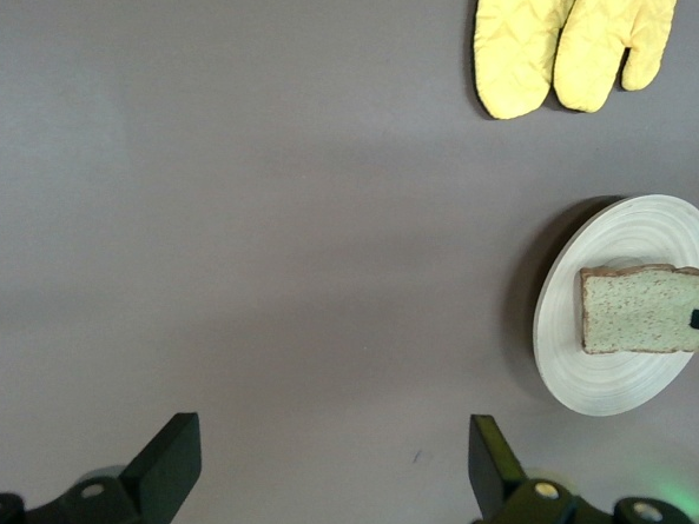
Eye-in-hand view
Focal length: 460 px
* **camera-to-spot at x=324, y=213 distance:** 469 millimetres
* **depth at the plate at x=619, y=376:** 614 millimetres
* **the spot at x=452, y=293 camera depth:** 536 millimetres
* **spatial distance the spot at x=526, y=163 to the spot at x=452, y=293:** 174 millimetres
* **the spot at x=50, y=403 depth from viewpoint:** 438 millimetres
* **farther from viewpoint the spot at x=526, y=163 vs the spot at x=37, y=391:** the spot at x=526, y=163
* **estimated 3D distance, the spot at x=324, y=213 to the plate at x=619, y=376:** 472 millimetres
